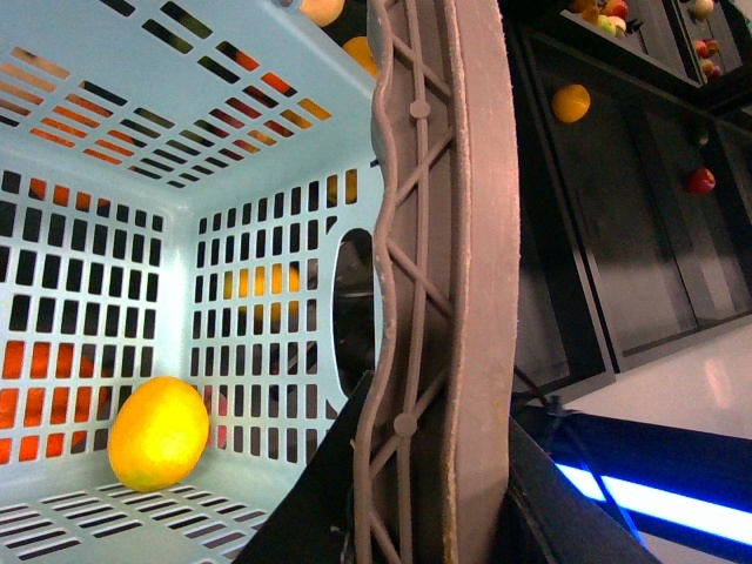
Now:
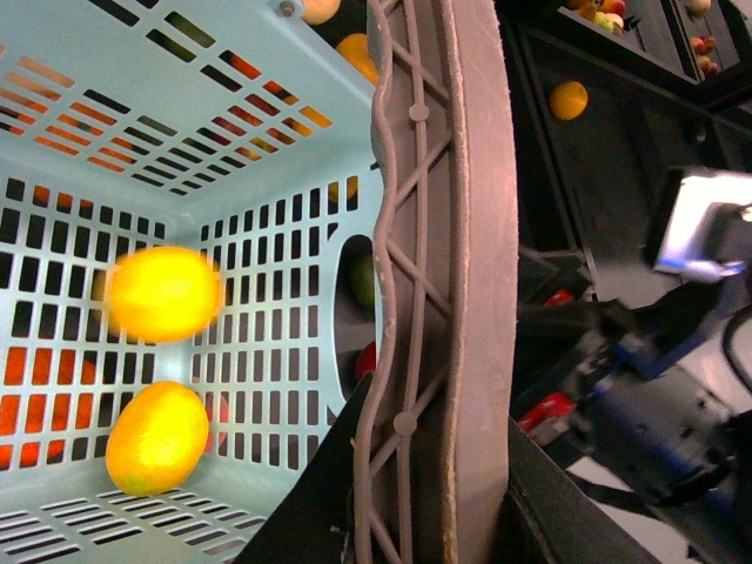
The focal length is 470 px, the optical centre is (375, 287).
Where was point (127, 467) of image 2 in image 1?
[130, 461]
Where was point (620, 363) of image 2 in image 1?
moved
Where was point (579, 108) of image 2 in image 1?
[582, 111]
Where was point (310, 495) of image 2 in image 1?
on the gripper
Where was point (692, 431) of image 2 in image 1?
moved
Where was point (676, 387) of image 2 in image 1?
moved
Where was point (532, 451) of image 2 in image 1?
on the gripper
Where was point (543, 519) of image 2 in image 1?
on the gripper
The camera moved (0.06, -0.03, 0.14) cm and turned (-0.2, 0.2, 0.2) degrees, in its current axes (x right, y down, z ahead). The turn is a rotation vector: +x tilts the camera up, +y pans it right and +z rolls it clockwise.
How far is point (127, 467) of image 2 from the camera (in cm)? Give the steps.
Match in image 1: (130, 461)
Lens distortion: small
Without the rotation = (130, 461) rotated by (0.2, -0.2, -0.2) degrees = (129, 460)
Disparity in y = 460 − 467 = -7 px, too small to triangulate
Depth by eye ≈ 27.9 cm
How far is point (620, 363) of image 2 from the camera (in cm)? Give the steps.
Match in image 1: it moved, so can't triangulate
Depth by eye ≈ 18.5 cm
